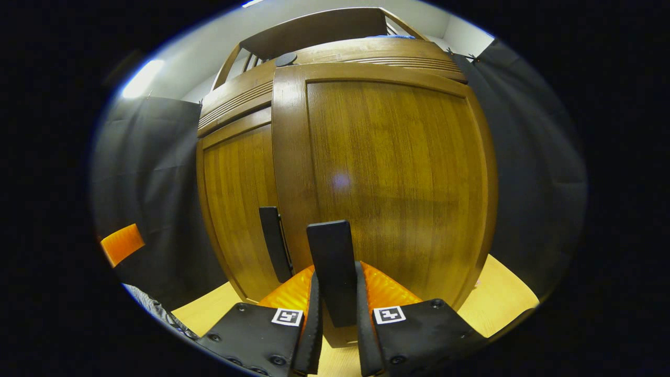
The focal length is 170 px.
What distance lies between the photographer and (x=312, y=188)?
14.1 centimetres

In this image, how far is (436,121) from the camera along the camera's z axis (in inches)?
5.18

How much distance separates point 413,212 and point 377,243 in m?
0.047

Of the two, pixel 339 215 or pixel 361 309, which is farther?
pixel 339 215

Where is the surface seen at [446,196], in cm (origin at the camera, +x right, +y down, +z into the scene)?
(10.8, 0.4, 13.9)

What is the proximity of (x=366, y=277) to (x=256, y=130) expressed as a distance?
0.753 ft

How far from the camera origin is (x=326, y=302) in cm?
10.3

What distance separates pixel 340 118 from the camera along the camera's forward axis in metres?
0.137

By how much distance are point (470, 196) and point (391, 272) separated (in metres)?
0.124

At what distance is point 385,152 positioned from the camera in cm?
13.9

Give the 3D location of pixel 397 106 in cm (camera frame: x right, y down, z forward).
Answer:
(5.8, -9.3, 13.3)

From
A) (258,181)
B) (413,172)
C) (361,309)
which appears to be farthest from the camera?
(258,181)

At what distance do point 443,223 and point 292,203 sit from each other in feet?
0.484

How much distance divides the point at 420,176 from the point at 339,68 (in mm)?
147

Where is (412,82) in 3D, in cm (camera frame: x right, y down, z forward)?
(7.9, -12.8, 12.3)

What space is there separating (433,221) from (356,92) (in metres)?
0.161

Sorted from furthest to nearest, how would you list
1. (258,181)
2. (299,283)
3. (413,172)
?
(258,181), (413,172), (299,283)

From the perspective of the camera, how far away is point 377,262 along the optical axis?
0.151 metres

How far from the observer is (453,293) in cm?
14.8

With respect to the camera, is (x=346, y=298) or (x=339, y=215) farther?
(x=339, y=215)

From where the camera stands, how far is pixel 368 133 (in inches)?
5.43

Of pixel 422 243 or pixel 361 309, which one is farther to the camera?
pixel 422 243

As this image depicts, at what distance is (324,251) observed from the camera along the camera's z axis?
107 mm
